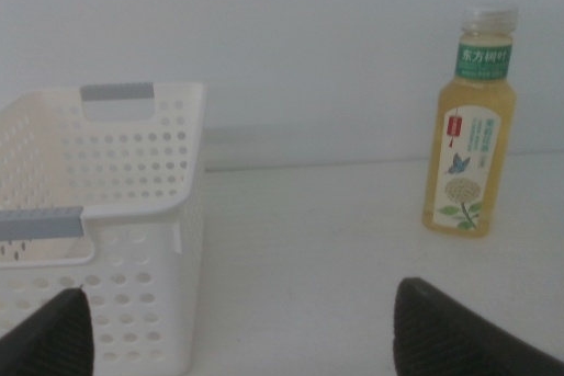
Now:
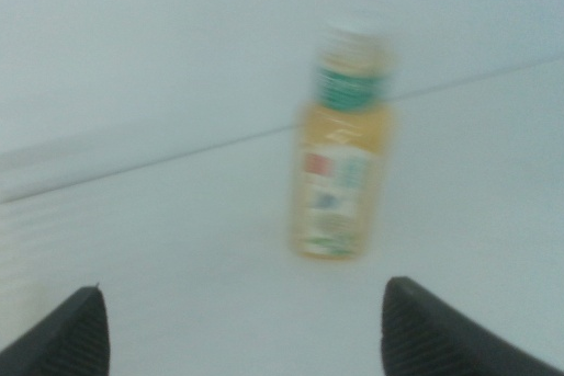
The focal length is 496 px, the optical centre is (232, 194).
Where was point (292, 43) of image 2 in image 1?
[434, 85]
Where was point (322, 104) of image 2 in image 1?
[459, 75]
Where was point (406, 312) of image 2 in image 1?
on the gripper
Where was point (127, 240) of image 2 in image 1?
[274, 212]
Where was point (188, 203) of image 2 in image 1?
[327, 197]
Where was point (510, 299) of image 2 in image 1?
out of view
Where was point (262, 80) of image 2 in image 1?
[404, 114]
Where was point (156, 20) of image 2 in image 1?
[330, 48]
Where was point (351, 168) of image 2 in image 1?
[483, 129]
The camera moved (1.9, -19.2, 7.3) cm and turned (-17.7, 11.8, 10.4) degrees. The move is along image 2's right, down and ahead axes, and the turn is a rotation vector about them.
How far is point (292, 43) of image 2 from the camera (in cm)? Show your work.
Same point in image 1: (434, 85)
Lens distortion: small
Corrected for the turn = (434, 85) rotated by (17.7, -11.8, -10.4) degrees = (302, -110)
Parallax in y = -110 - 43 = -153 px
Pixels from centre = -110 - 194 = -304 px
Depth = (focal length * move down - pixels from centre * move ahead) / parallax = (496 * (-19.2) - (-304) * 7.3) / (-153) = (-9523.2 - (-2219.2)) / (-153) = -7304 / (-153) = 47.7 cm
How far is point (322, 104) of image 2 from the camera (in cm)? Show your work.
Same point in image 1: (459, 75)
Lens distortion: small
Corrected for the turn = (459, 75) rotated by (17.7, -11.8, -10.4) degrees = (327, -125)
Parallax in y = -125 - 104 = -229 px
Pixels from centre = -125 - 194 = -319 px
Depth = (focal length * move down - pixels from centre * move ahead) / parallax = (496 * (-19.2) - (-319) * 7.3) / (-229) = (-9523.2 - (-2328.7)) / (-229) = -7194.5 / (-229) = 31.4 cm
